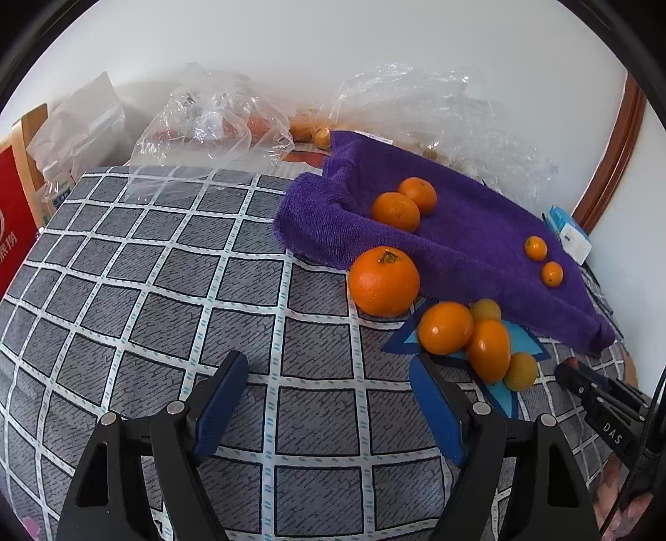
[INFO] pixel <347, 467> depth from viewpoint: 9.3 centimetres
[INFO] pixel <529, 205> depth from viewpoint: 36.2 centimetres
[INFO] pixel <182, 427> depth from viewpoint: 6.1 centimetres
